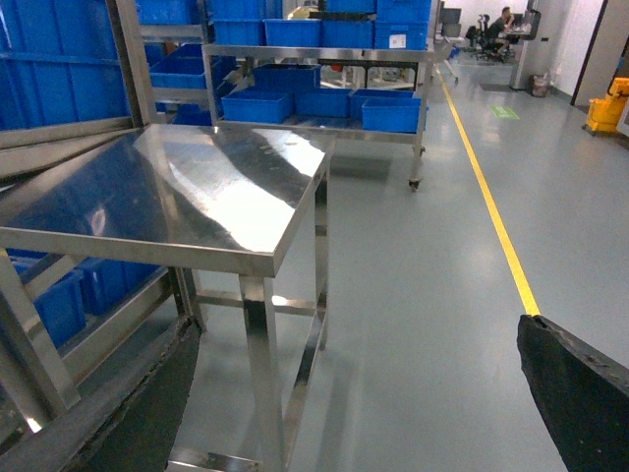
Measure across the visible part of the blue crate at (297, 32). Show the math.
True span ≈ 36.5 cm
Opposite edges: (265, 32), (320, 33)
Apparent span = √((320 - 265)² + (33 - 32)²) = 55 px
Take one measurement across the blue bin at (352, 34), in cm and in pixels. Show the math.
True span ≈ 33.0 cm
Opposite edges: (322, 33), (373, 35)
Apparent span = √((373 - 322)² + (35 - 33)²) = 51 px
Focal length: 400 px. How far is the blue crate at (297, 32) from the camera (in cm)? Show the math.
Depth = focal length × true span / apparent span = 400 × 36.5 / 55 = 265.5 cm
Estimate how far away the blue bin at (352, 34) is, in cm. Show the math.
Depth = focal length × true span / apparent span = 400 × 33.0 / 51 = 258.8 cm
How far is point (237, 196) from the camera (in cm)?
72.0
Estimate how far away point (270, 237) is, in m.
0.582
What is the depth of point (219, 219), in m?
0.632
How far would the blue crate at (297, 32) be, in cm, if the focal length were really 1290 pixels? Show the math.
Depth = focal length × true span / apparent span = 1290 × 36.5 / 55 = 856.1 cm
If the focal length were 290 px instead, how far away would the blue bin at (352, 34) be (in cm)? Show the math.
Depth = focal length × true span / apparent span = 290 × 33.0 / 51 = 187.6 cm
